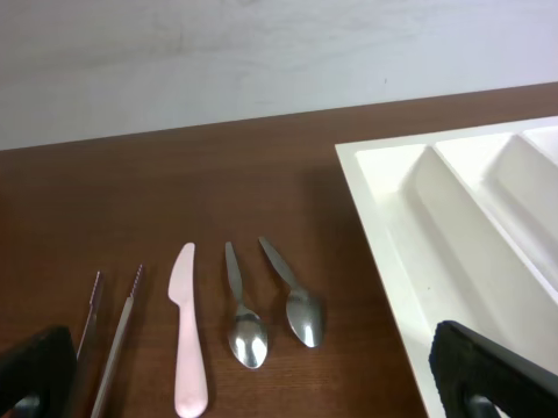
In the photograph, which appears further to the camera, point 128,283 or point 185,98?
point 185,98

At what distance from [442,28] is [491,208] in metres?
0.308

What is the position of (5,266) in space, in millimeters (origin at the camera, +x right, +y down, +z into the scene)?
(-288, 60, 376)

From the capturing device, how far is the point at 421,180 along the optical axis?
1.280 ft

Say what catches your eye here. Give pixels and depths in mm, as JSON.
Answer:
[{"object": "pink knife", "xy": [186, 338], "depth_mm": 282}]

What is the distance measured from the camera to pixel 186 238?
383 millimetres

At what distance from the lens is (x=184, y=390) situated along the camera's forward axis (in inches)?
9.69

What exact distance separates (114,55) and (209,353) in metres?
0.479

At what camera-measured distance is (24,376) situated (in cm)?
7.2

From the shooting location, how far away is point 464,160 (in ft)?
1.294

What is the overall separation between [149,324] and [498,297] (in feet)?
0.863

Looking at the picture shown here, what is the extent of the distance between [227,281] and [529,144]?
310 millimetres

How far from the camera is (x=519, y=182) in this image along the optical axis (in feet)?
1.228

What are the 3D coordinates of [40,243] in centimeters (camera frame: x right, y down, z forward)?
(-26.7, 3.8, 40.3)

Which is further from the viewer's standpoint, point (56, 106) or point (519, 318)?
point (56, 106)

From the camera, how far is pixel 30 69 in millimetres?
556

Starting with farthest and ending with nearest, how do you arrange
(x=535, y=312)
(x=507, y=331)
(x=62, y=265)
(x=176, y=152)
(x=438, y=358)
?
(x=176, y=152), (x=62, y=265), (x=507, y=331), (x=535, y=312), (x=438, y=358)

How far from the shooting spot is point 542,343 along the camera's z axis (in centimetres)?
23.5
